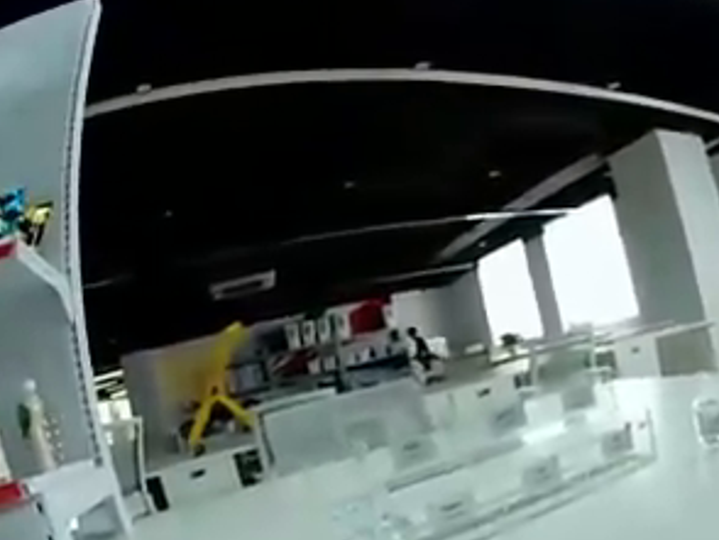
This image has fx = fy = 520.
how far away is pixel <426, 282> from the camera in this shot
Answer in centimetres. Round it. Looks like 574cm.
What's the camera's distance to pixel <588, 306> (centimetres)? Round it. Close to 502cm.
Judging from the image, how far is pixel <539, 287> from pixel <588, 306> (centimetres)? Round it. ~56cm
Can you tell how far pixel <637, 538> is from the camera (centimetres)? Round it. Pixel <637, 538> sits about 33cm away.
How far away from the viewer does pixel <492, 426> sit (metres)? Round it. It's about 0.54m away.
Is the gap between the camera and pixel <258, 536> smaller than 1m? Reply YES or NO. YES
